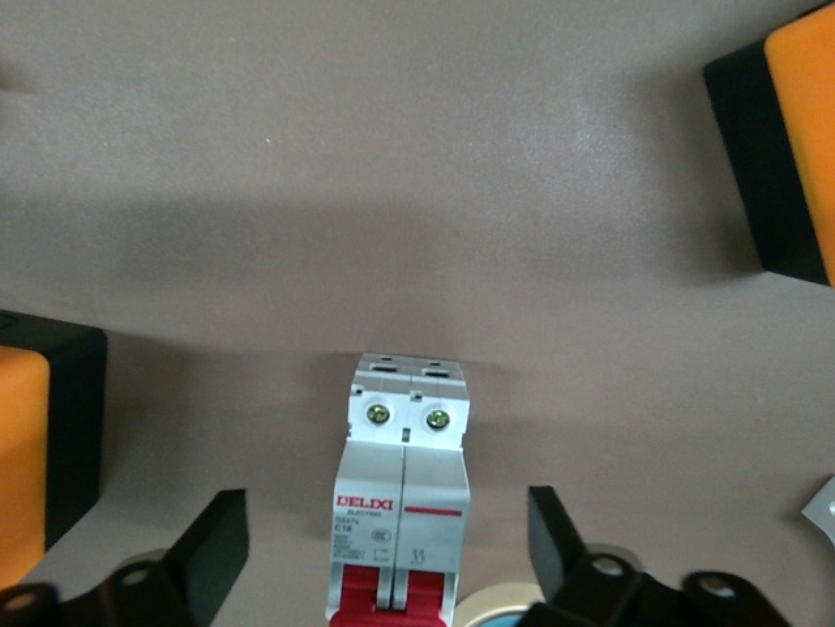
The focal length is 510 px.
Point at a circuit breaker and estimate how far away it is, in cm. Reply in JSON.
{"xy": [399, 490], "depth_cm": 13.3}
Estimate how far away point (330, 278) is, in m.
0.181
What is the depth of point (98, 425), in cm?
19.0
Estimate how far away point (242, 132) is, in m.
0.170
